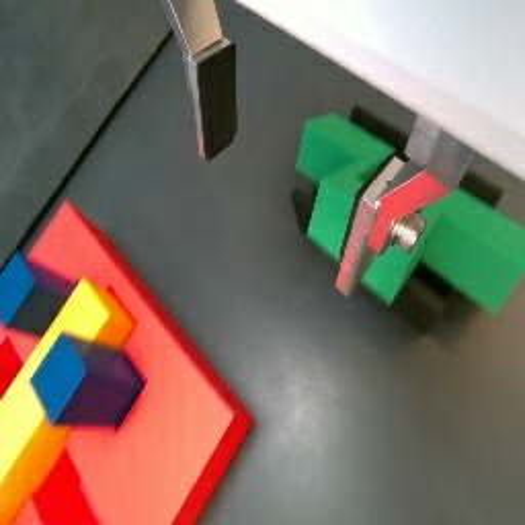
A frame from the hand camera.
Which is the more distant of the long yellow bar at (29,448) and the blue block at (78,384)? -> The long yellow bar
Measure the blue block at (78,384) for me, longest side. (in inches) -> 2.5 inches
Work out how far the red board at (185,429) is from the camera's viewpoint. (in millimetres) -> 215 millimetres
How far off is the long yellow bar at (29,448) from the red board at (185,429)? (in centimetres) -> 10.9 centimetres
